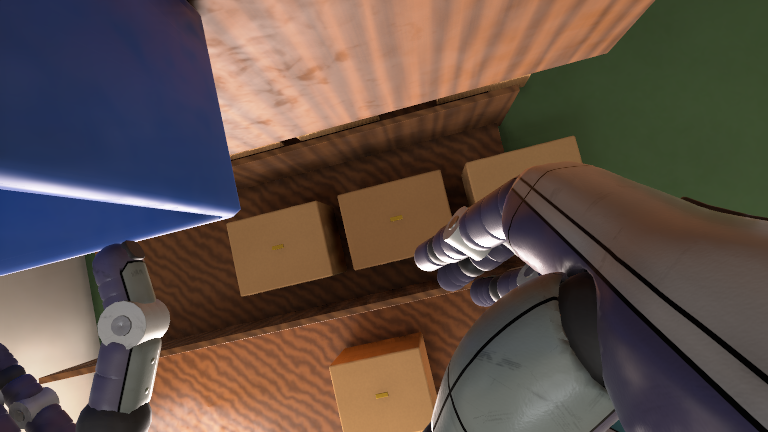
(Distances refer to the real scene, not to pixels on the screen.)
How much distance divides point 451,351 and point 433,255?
1.25 m

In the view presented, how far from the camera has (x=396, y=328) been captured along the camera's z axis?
138.1cm

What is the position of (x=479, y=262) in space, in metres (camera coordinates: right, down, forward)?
(0.042, 0.020, 0.189)

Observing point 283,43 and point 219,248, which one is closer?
point 283,43

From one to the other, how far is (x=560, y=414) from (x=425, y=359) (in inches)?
49.34

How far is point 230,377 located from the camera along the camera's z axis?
143.6 cm

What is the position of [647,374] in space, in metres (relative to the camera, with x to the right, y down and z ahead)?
(0.035, 0.021, 0.058)

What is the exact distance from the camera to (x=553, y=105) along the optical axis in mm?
1434

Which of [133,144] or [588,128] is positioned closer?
[133,144]

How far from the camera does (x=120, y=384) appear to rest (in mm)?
145

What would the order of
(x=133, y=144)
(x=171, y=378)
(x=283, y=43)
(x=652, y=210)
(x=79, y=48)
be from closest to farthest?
(x=652, y=210) → (x=79, y=48) → (x=133, y=144) → (x=283, y=43) → (x=171, y=378)

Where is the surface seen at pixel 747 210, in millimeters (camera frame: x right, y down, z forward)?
(1132, -17, 1345)

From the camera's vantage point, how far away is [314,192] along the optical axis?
1.44 m

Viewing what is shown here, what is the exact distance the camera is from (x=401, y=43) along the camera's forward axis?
1.592ft

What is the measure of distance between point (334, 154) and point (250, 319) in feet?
2.04

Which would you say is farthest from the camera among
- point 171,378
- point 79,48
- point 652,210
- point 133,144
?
point 171,378

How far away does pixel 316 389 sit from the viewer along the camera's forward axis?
1400 mm

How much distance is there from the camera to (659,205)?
0.08 metres

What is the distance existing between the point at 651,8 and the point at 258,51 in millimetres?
1497

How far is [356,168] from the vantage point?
142.9 centimetres

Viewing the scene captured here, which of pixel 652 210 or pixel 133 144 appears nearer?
pixel 652 210

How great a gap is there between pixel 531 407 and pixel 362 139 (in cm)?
116.6
